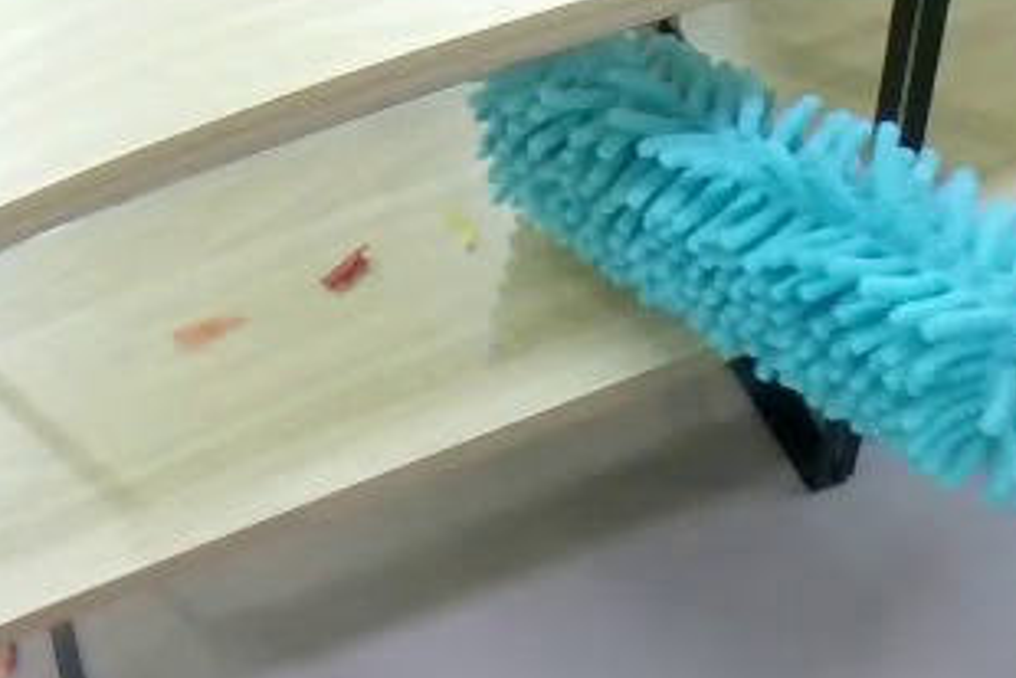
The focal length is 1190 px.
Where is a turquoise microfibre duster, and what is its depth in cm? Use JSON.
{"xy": [925, 309], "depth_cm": 33.4}
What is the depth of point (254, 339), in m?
0.486
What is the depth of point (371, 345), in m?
0.480
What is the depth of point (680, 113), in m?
0.390
